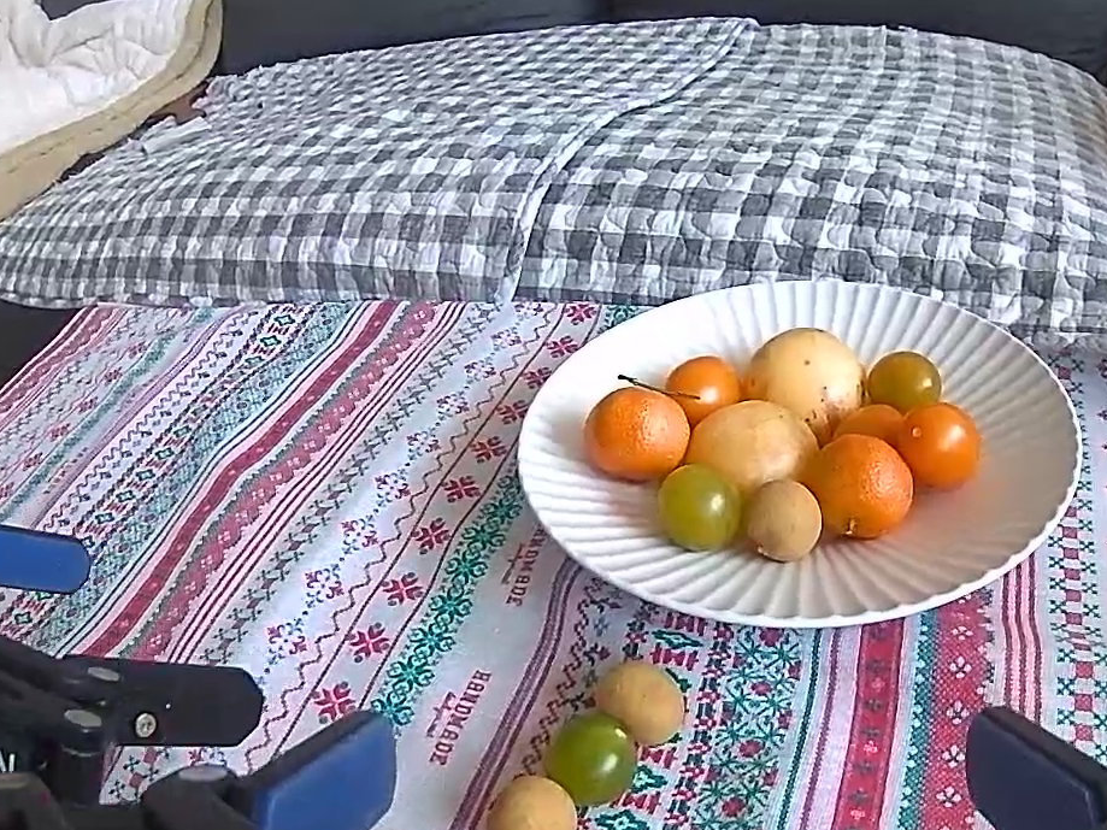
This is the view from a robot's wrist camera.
**Tell me the distance between the camera and the green tomato at (589, 759). Give it in cm. Round it.**
25

**How much distance separates the camera from the orange tomato at (937, 439) in cm? Round it.**
31

**Does the green tomato at (589, 759) surpass 4 centimeters in width? Answer yes or no.**
No.

